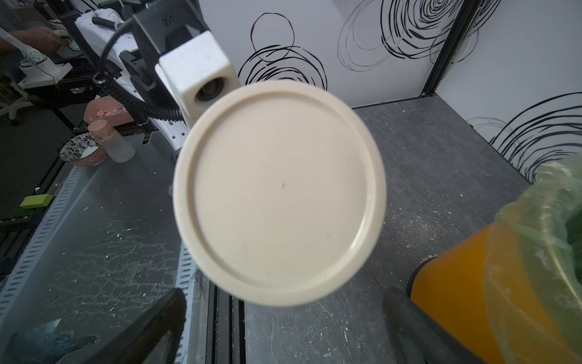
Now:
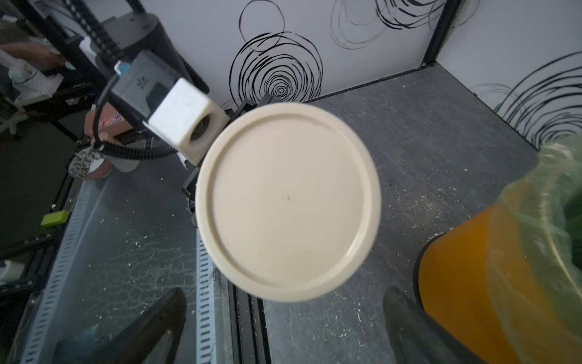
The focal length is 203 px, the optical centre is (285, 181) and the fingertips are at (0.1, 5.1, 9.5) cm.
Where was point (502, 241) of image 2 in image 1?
[501, 256]
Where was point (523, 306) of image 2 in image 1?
[524, 324]
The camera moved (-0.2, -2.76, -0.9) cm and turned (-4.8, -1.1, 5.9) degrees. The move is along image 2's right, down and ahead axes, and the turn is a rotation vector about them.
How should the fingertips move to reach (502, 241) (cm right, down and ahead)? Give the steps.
In image 1: (501, 256)
Lens distortion: small
Without the rotation = (501, 256) rotated by (4.8, 1.1, -5.9) degrees = (510, 216)
Parallax in y = 216 − 241 = -25 px
Pixels from centre = 216 − 181 = 35 px
Depth = (focal length × move down − pixels from centre × move ahead) / parallax = (203 × (-2.76) − 35 × (-0.9)) / (-25) = (-560.28 − (-31.5)) / (-25) = -528.78 / (-25) = 21.2 cm
Right of the camera ≈ 22.8 cm
Down from the camera ≈ 5.9 cm
From the fingertips = (right, down, depth) − fingertips = (22.8, 5.9, 21.2) − (0.1, 5.1, 9.5) = (22.7, 0.8, 11.7) cm
Between the fingers? no
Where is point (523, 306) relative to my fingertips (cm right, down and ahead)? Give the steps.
In image 1: (524, 324)
Lens distortion: small
Without the rotation = (524, 324) rotated by (4.8, 1.1, -5.9) degrees = (534, 279)
Parallax in y = 279 − 306 = -27 px
Pixels from centre = 279 − 181 = 98 px
Depth = (focal length × move down − pixels from centre × move ahead) / parallax = (203 × (-2.76) − 98 × (-0.9)) / (-27) = (-560.28 − (-88.2)) / (-27) = -472.08 / (-27) = 17.5 cm
Right of the camera ≈ 20.6 cm
Down from the camera ≈ 10.1 cm
From the fingertips = (right, down, depth) − fingertips = (20.6, 10.1, 17.5) − (0.1, 5.1, 9.5) = (20.5, 5.0, 8.0) cm
Between the fingers? no
